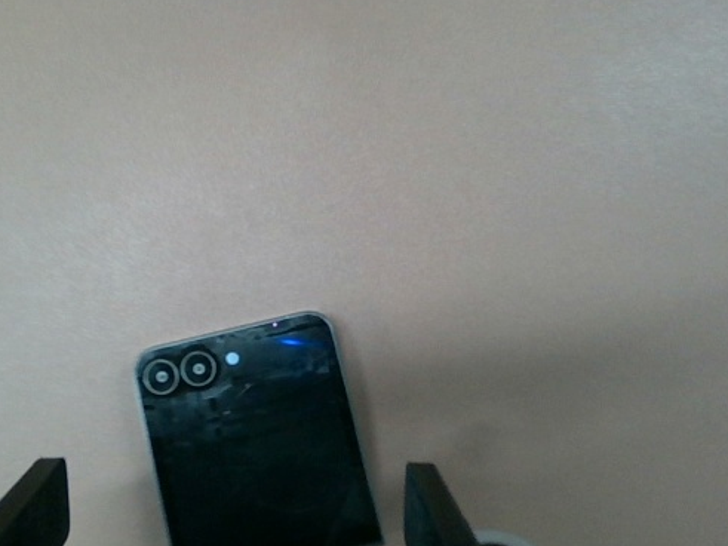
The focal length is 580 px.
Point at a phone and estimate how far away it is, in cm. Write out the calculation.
Location: (248, 413)
Edges: (156, 470), (354, 425)
Apparent span = √((354 − 156)² + (470 − 425)²) = 203 px
True span ≈ 7.3 cm
Distance = focal length × true span ÷ apparent span = 580 × 7.3 ÷ 203 = 20.9 cm
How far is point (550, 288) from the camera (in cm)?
21.3
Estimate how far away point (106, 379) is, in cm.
21.9
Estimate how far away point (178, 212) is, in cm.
22.3
